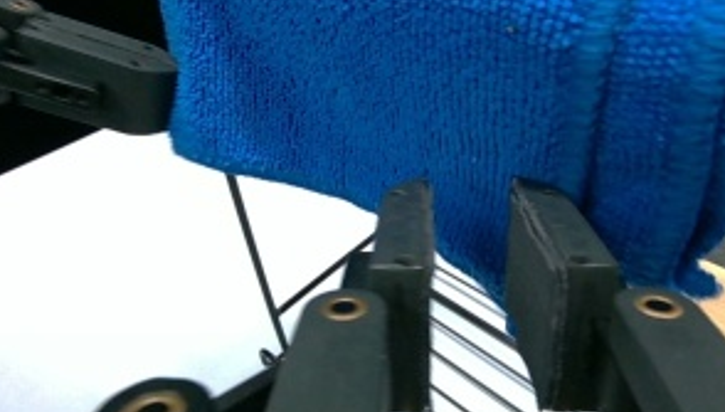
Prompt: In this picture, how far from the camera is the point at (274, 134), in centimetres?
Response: about 16.3 cm

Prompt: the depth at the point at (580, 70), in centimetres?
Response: about 9.9 cm

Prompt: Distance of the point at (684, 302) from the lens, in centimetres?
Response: about 6.5 cm

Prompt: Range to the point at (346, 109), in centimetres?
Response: about 14.3 cm

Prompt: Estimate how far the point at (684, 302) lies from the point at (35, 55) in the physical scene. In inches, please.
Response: about 6.7 in

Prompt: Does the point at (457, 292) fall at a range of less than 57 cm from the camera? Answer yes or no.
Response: yes

